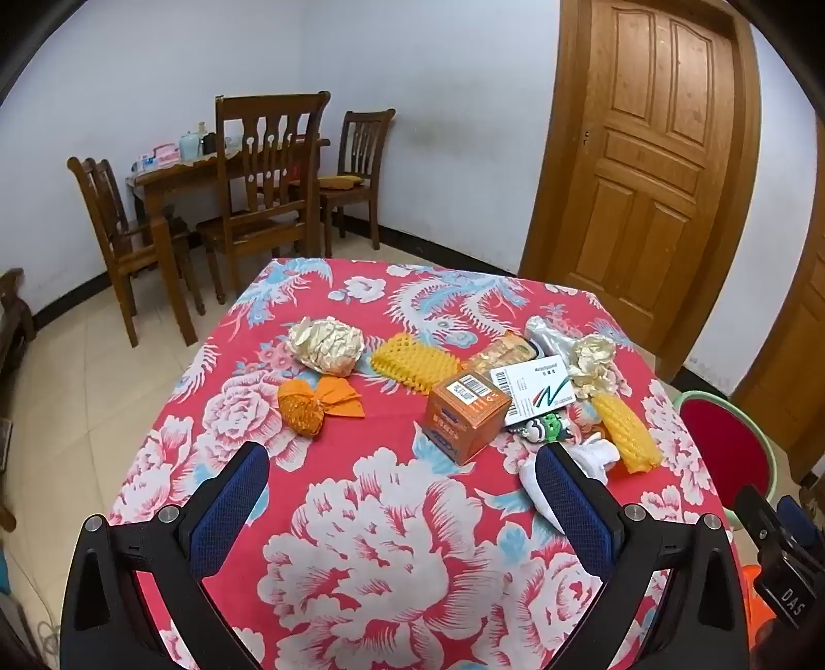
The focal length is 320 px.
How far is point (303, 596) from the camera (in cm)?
14.4
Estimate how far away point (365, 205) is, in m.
1.97
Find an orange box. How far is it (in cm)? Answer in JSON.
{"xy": [465, 408], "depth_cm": 21.0}
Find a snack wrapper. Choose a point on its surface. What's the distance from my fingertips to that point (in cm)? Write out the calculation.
Where the fingertips would meet: pixel (405, 436), depth: about 13.1 cm
Snack wrapper: pixel (328, 345), depth: about 26.2 cm
Forward = object depth - fingertip depth = 26.2 - 13.1 = 13.1 cm
Right of the fingertips: about -6.5 cm
Down from the fingertips: about -4.1 cm
Distance = sqrt(forward^2 + right^2 + down^2) = sqrt(13.1^2 + (-6.5)^2 + (-4.1)^2) = 15.2 cm
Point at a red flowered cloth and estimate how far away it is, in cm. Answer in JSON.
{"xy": [374, 552], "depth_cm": 17.3}
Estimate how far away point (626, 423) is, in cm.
22.0
